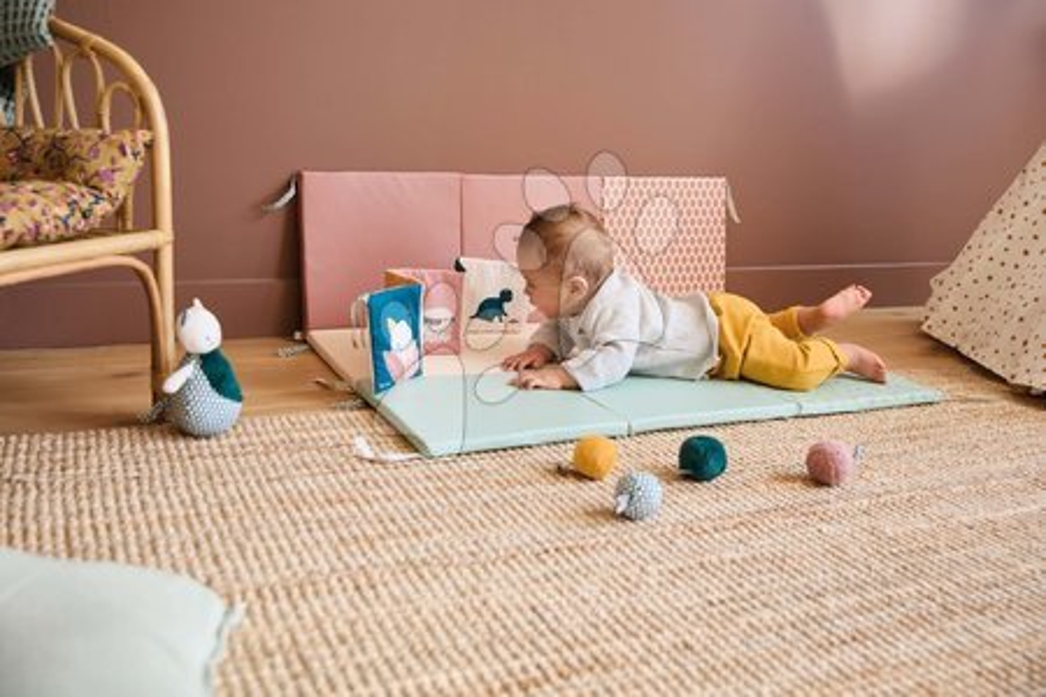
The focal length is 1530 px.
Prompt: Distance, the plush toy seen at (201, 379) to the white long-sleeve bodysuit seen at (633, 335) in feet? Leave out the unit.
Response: 2.3

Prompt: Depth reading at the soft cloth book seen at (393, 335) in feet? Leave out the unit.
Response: 7.8

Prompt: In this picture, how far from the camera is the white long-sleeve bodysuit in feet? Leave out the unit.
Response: 8.1

